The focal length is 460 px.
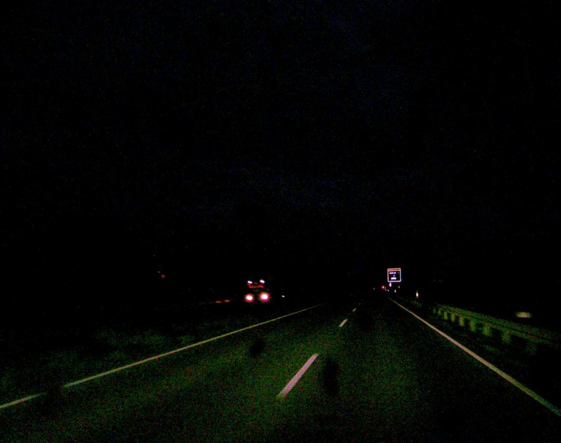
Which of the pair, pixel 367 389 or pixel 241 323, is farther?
pixel 241 323

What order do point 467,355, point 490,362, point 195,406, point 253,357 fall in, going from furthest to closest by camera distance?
point 253,357, point 467,355, point 490,362, point 195,406

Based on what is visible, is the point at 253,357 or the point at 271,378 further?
the point at 253,357

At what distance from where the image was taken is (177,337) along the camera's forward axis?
552 inches

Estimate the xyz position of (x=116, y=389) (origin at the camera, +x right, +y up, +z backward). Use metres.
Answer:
(-2.50, -2.58, -7.44)

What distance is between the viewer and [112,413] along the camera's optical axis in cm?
599

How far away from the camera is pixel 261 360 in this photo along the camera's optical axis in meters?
9.89

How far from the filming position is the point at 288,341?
13.2 m

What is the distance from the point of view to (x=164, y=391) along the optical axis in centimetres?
720

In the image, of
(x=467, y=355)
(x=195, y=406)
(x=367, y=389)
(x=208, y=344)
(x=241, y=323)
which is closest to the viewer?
(x=195, y=406)

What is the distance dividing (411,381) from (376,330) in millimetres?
9001

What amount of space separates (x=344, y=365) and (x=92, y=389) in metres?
4.32

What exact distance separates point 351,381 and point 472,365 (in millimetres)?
2628

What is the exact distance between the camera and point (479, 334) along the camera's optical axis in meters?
13.7

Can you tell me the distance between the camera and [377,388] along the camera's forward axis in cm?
663

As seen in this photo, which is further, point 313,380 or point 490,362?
point 490,362

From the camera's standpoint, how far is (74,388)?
765cm

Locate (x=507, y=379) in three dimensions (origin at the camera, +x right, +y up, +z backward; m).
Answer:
(3.59, -2.47, -6.66)

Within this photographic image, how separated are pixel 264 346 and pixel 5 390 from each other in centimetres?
609

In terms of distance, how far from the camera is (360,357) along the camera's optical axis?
9.64 metres

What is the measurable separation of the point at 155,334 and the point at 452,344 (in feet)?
27.5

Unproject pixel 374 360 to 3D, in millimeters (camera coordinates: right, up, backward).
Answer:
(1923, -2859, -9229)

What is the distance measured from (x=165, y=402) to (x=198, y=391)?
2.23ft
